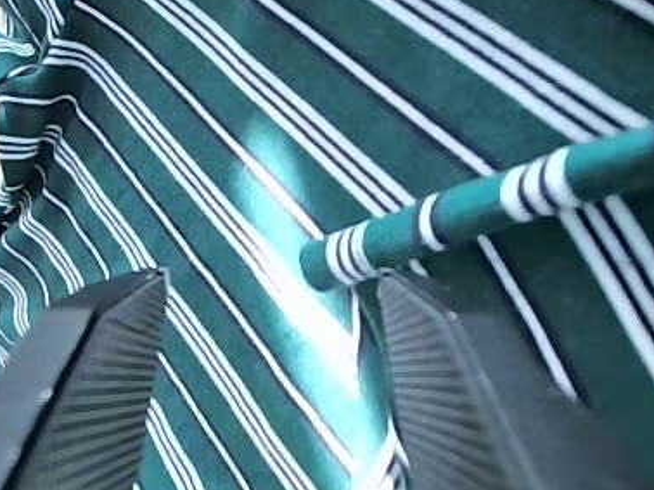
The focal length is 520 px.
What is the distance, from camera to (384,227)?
0.368 feet

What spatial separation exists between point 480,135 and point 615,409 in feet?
0.180

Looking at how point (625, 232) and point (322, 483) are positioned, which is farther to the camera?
point (322, 483)

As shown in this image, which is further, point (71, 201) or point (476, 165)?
point (71, 201)

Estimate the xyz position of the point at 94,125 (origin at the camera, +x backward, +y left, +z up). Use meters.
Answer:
(-0.177, 0.083, 0.043)

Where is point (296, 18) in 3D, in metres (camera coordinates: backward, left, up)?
(-0.130, 0.008, 0.057)

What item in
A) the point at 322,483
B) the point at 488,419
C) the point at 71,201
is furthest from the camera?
the point at 71,201

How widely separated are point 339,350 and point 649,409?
0.060 m

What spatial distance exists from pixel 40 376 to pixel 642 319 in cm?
9.5

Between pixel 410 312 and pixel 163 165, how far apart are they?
10.2 cm

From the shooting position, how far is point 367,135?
122mm

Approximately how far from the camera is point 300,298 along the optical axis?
5.28 inches

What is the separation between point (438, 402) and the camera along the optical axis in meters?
0.077

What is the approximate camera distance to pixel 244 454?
14.7 centimetres

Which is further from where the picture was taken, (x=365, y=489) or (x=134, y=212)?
(x=134, y=212)

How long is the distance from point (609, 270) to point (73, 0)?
0.183 metres

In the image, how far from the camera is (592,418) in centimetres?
6.5

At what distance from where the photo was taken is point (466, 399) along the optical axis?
0.068 meters

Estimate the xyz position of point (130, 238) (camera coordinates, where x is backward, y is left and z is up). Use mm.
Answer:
(-170, 66, 2)

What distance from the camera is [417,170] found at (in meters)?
0.116

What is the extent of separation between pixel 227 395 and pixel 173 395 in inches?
0.90

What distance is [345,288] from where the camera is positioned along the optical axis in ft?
0.414

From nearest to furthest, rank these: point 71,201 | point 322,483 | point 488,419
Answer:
point 488,419 → point 322,483 → point 71,201
